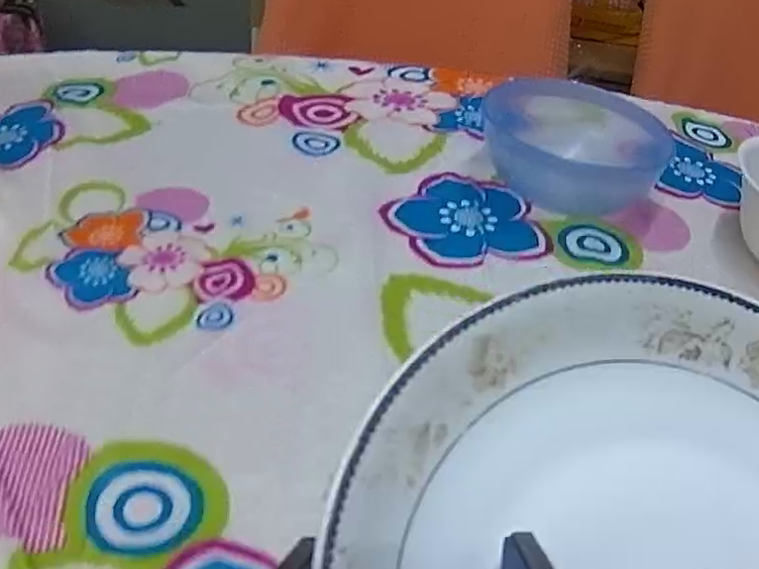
The estimated width of the translucent blue bowl at pixel column 555, row 162 is 83 millimeters.
A straight line from the translucent blue bowl at pixel column 555, row 162 to the white plate at pixel column 670, row 430 would be 170 millimeters long.
Comparing the white plate at pixel column 670, row 430 with the translucent blue bowl at pixel column 555, row 162, the object at greater depth is the translucent blue bowl.
